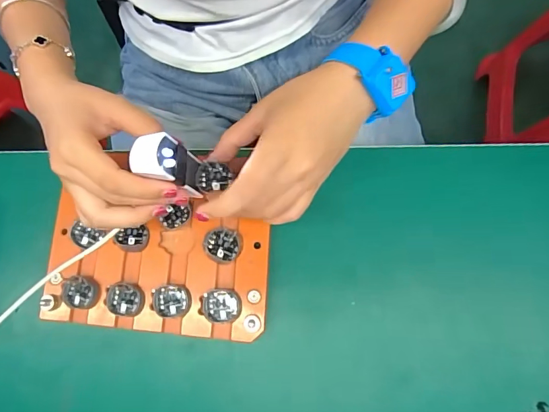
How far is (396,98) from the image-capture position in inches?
11.14

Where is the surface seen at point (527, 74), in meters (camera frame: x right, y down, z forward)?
(0.638, -0.343, 1.163)

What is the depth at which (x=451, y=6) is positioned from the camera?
320 mm

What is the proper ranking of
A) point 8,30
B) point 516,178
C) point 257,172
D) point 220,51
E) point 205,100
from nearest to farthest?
point 257,172
point 8,30
point 516,178
point 220,51
point 205,100

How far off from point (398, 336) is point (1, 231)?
1.217ft

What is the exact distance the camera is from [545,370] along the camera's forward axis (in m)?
0.338

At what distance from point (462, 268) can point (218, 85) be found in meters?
0.286

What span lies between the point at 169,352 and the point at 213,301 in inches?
2.38

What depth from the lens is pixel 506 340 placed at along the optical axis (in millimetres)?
344

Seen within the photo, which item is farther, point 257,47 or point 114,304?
point 257,47

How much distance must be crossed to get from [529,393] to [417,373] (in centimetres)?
7.3

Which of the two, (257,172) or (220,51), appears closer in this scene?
(257,172)

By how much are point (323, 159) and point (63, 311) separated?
0.245 meters

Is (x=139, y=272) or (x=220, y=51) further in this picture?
(x=220, y=51)

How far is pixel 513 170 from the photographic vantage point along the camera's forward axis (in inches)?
14.46

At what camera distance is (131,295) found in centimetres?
32.7

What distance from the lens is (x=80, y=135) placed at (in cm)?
25.0

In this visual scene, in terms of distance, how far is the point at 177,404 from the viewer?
13.36 inches

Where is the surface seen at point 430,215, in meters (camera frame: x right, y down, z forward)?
(0.124, 0.006, 0.364)

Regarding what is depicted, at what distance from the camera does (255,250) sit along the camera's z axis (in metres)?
0.343

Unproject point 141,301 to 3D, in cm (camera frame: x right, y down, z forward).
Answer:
(-10.9, 7.7, 32.8)

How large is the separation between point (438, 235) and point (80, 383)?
317 mm

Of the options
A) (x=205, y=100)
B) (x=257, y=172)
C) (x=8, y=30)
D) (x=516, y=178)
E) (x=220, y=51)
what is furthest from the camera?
(x=205, y=100)
